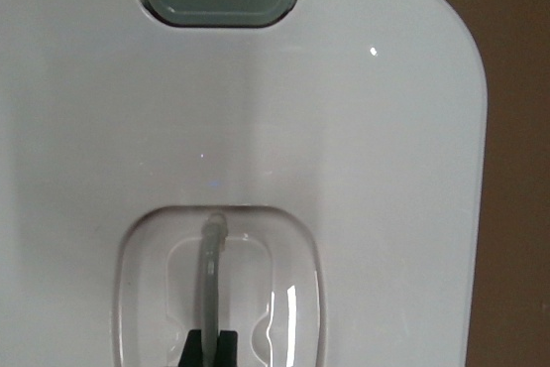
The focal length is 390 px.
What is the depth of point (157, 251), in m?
0.175
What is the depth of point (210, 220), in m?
0.171
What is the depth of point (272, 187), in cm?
16.6
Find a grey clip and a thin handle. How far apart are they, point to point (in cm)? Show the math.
Grey clip: pixel (219, 1), depth ≈ 15.2 cm
Thin handle: pixel (210, 277), depth ≈ 16.6 cm
Offset in the image plane ≈ 11.1 cm
Depth offset = 16.6 - 15.2 = 1.4 cm
Total distance = √(offset in the image plane² + depth offset²) = √(11.1² + 1.4²) = 11.2 cm
